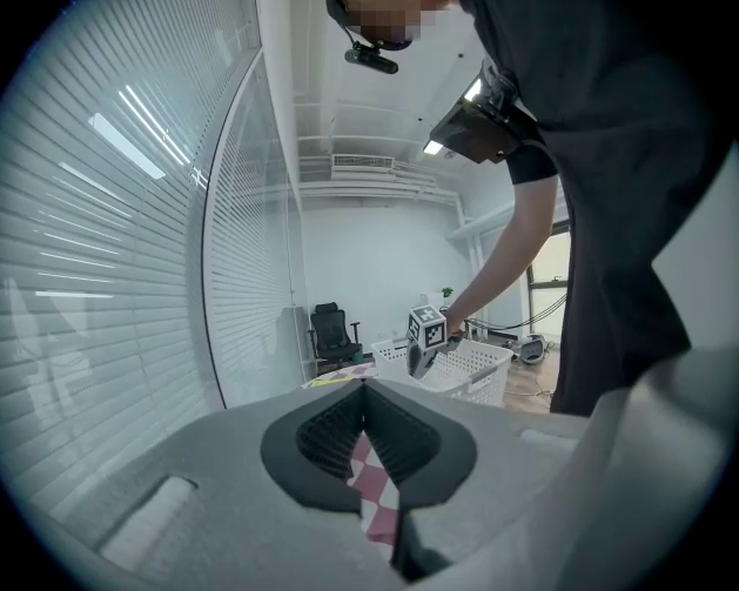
Query: Camera-to-spot at <317, 267> range?
Result: 2.81 metres
Query: In this picture, how far from the camera is the spot at <358, 317>?
Result: 2.96 metres
Query: Taking 1 metre as the threshold, is the spot at <423, 304> beyond it from the camera? Reply YES or NO.
Result: YES
